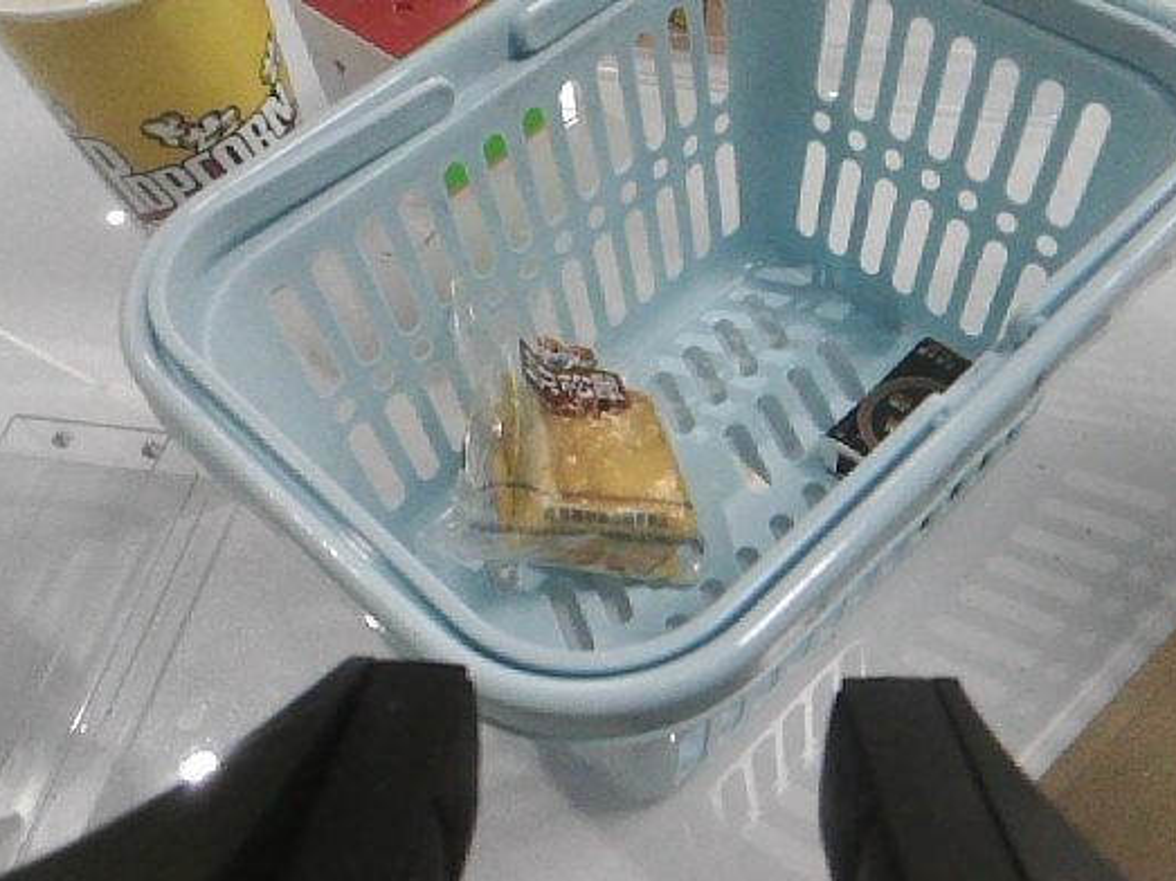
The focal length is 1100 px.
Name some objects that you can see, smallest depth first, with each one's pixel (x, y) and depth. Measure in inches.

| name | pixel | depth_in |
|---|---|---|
| wrapped yellow snack | [585, 473] | 16.6 |
| small black box | [932, 367] | 18.9 |

